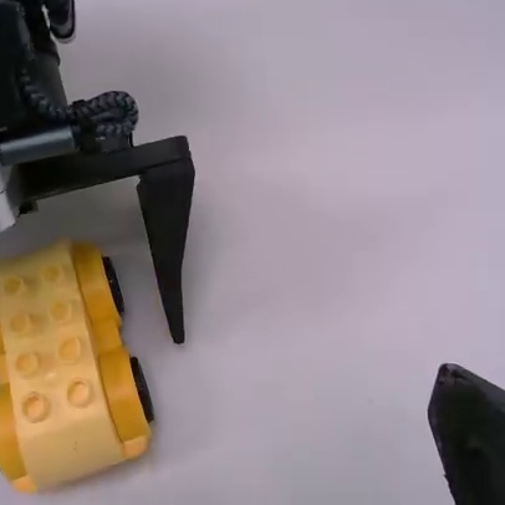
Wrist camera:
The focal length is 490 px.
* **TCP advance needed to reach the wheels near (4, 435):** 5.2 cm.
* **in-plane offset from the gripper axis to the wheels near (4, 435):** Left 6.8 cm, down 7.5 cm.
